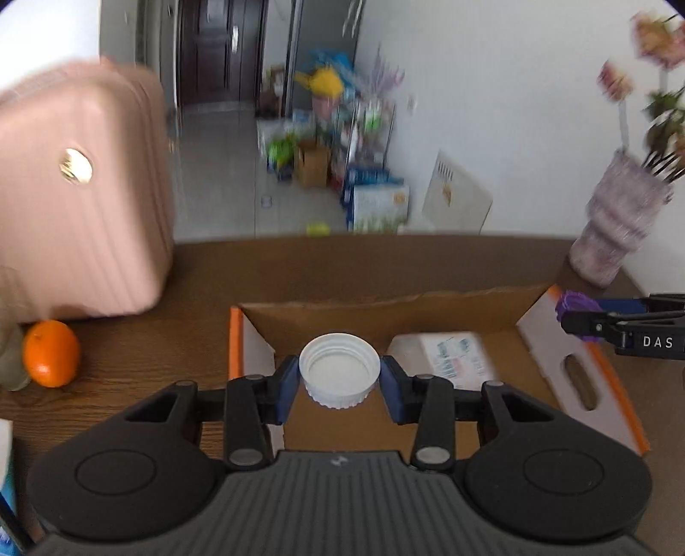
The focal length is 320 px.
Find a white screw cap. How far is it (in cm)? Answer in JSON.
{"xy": [340, 367], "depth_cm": 14.1}
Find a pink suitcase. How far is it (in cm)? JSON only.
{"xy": [81, 193], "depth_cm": 17.5}
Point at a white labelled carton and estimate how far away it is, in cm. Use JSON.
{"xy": [449, 356], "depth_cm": 25.4}
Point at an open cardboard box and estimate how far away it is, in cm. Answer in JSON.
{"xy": [385, 308], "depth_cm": 26.9}
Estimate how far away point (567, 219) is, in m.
0.736
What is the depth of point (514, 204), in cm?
93.5
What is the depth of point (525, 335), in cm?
33.3
